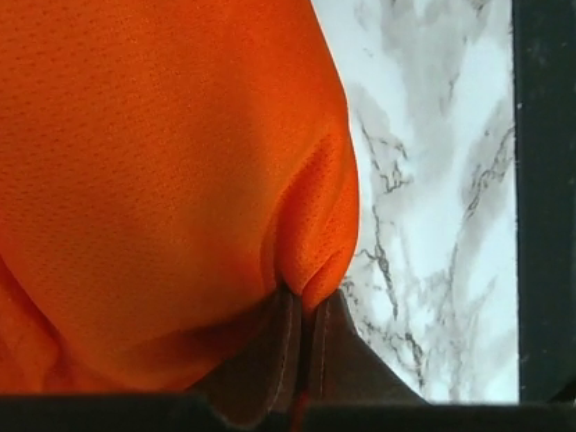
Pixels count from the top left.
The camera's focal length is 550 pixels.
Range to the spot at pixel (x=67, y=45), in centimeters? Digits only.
9.3

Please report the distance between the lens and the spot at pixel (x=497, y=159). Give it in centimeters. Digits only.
21.8

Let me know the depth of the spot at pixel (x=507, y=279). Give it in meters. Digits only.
0.241

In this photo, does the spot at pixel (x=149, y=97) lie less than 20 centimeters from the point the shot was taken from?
Yes.

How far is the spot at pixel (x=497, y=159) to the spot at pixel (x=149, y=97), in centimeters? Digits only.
16.1

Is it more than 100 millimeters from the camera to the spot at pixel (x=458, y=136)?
Yes.

